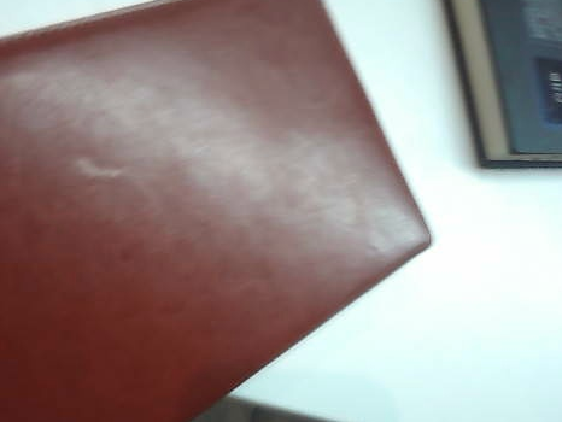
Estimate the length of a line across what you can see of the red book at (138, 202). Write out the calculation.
Physical size ≈ 14.5 cm
Edges: (36, 32), (244, 379)
Size in pixels = √((244 - 36)² + (379 - 32)²) = 405 px
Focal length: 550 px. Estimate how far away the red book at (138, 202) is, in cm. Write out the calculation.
Depth = focal length · physical size / size in pixels = 550 · 14.5 / 405 = 19.7 cm
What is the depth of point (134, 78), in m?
0.20
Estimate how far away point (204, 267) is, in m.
0.21
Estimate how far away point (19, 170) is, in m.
0.18
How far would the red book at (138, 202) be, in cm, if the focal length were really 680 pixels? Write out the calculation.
Depth = focal length · physical size / size in pixels = 680 · 14.5 / 405 = 24.3 cm
